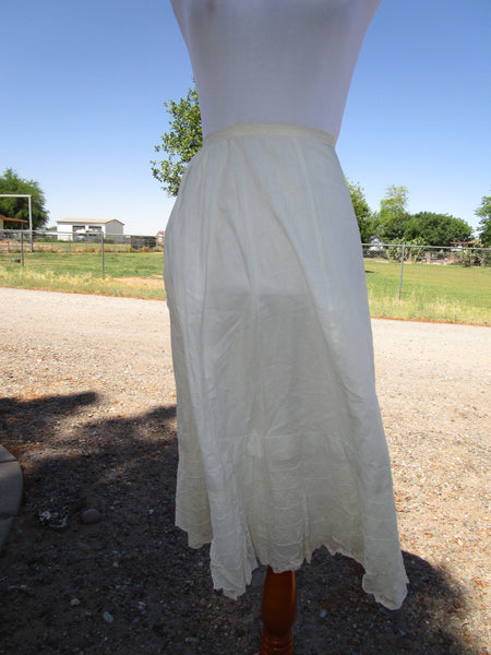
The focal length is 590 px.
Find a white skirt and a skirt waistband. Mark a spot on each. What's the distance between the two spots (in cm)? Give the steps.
White skirt: at (276, 364), depth ≈ 112.4 cm
Skirt waistband: at (271, 132), depth ≈ 111.8 cm
Offset across the image ≈ 44.2 cm
Depth offset = 112.4 - 111.8 = 0.6 cm
Total distance = sqrt(offset across the image^2 + depth offset^2) = sqrt(44.2^2 + 0.6^2) = 44.2 cm
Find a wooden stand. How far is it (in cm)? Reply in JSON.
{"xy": [278, 614], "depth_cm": 126.0}
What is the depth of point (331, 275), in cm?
107.8
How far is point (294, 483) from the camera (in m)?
1.154
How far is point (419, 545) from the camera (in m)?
1.868
